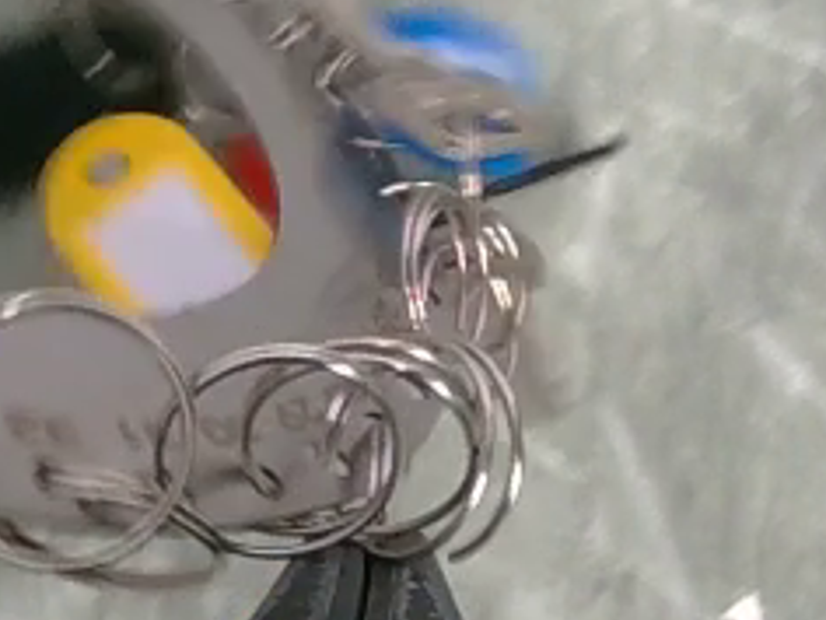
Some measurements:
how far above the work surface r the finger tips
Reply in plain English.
I'd estimate 3.2 inches.
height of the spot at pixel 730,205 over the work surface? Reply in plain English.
It's 0.0 inches up.
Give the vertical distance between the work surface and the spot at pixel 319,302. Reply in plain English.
Its height is 1.5 inches.
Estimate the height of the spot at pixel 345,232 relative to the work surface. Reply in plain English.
It's 1.5 inches up.
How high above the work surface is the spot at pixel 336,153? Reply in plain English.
Its height is 1.5 inches.
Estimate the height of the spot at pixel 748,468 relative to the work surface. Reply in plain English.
Its height is 0.0 inches.
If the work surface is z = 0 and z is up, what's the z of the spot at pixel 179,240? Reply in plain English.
It's 1.4 inches up.
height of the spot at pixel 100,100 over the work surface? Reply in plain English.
It's 1.1 inches up.
